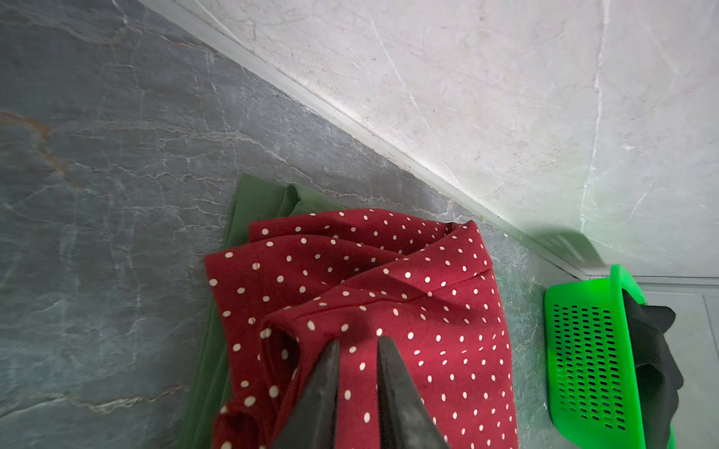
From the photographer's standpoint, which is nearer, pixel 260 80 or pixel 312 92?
pixel 260 80

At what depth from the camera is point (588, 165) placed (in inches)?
9.28

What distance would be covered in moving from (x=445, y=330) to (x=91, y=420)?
0.157 meters

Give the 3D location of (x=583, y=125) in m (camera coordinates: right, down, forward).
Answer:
(0.173, -0.064, 0.194)

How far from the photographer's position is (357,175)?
20.0 centimetres

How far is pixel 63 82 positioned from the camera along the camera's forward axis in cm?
10.7

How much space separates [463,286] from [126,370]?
0.575 ft

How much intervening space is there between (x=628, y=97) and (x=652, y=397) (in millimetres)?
381

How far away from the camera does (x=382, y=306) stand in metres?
0.116

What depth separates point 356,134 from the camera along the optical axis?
0.677ft

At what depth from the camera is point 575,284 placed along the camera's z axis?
1.242ft

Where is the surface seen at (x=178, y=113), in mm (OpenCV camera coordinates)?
(-95, -49, 132)

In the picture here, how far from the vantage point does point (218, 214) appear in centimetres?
13.6

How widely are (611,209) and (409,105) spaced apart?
0.992 feet

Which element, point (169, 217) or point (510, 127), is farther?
point (510, 127)

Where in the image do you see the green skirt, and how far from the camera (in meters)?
(252,202), 0.143 meters

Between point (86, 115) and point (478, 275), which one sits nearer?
point (86, 115)

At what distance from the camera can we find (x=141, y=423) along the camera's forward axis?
0.346ft
